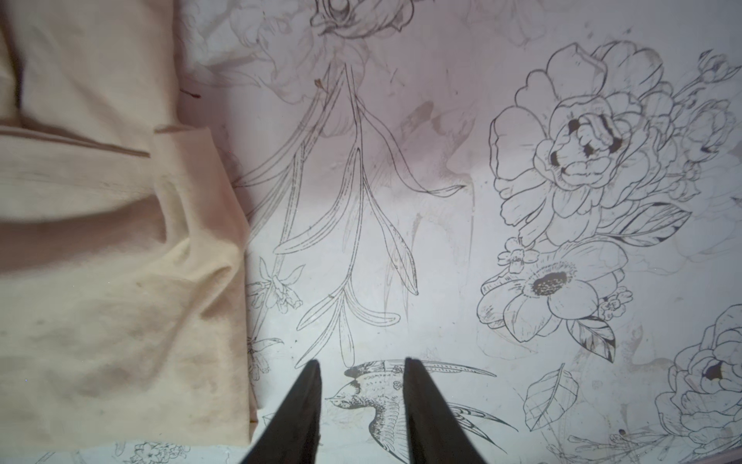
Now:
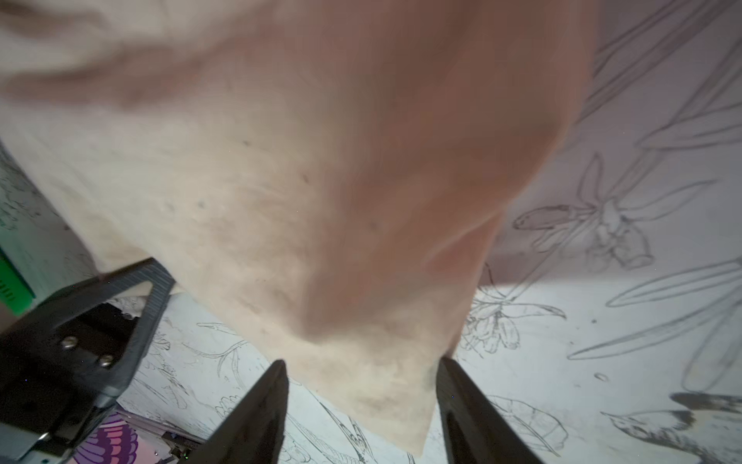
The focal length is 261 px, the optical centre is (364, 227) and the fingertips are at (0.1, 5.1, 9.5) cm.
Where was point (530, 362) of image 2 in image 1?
[279, 377]
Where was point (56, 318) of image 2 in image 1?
out of view
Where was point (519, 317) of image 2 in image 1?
[262, 349]
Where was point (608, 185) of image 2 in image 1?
[270, 270]
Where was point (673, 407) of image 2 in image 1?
[349, 380]
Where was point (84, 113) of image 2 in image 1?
out of view
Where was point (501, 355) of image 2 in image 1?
[263, 379]
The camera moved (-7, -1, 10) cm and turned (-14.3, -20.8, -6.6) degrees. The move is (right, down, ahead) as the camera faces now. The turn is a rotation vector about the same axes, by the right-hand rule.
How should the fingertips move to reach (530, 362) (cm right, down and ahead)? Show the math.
Same point in image 1: (279, 377)
Lens distortion: small
Corrected for the turn = (279, 377) rotated by (14.3, 20.8, 6.6) degrees = (369, 290)
Parallax in x = 369 - 530 = -161 px
Pixels from centre = 369 - 364 = 5 px
Depth = (focal length × move right - pixels from centre × move ahead) / parallax = (261 × (-7) - 5 × 10) / (-161) = (-1827 - 50) / (-161) = -1877 / (-161) = 11.7 cm
Right of the camera ≈ 7.4 cm
Down from the camera ≈ 5.7 cm
From the fingertips = (right, down, depth) - fingertips = (7.4, 5.7, 11.7) - (0.1, 5.1, 9.5) = (7.3, 0.6, 2.2) cm
Between the fingers? no
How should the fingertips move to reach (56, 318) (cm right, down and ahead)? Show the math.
Same point in image 1: out of view, so can't triangulate
Estimated depth ≈ 13.6 cm
Right of the camera ≈ -16.1 cm
Down from the camera ≈ 4.4 cm
From the fingertips = (right, down, depth) - fingertips = (-16.1, 4.4, 13.6) - (0.1, 5.1, 9.5) = (-16.2, -0.7, 4.1) cm
Between the fingers? no
